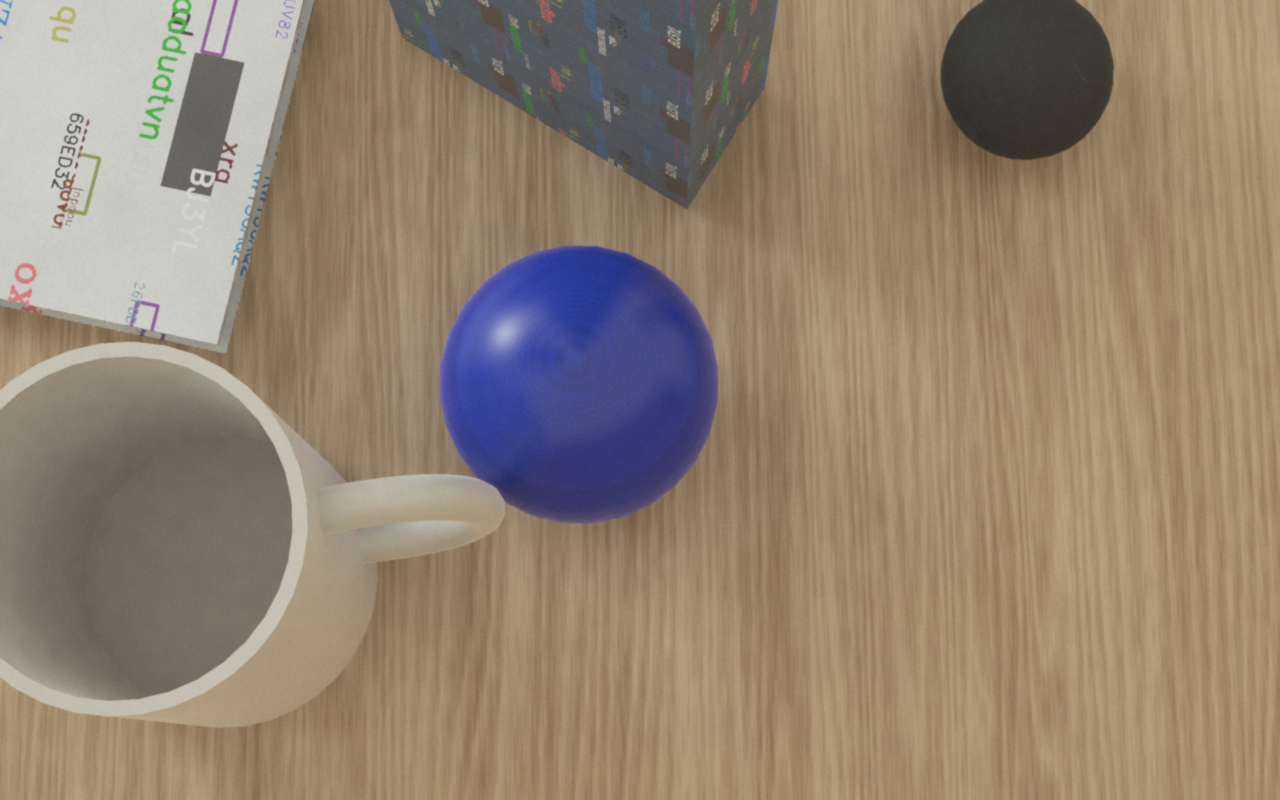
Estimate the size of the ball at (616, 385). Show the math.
True size ≈ 6.5 cm
Edges: (440, 385), (717, 385)
Size in pixels = 717 - 440 = 277 px
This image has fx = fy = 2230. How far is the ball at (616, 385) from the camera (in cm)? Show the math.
Depth = focal length × true size / size in pixels = 2230 × 6.5 / 277 = 52.3 cm
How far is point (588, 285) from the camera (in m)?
0.51
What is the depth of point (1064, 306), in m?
0.57
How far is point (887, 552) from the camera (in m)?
0.56
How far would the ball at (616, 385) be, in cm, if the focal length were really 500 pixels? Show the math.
Depth = focal length × true size / size in pixels = 500 × 6.5 / 277 = 11.7 cm
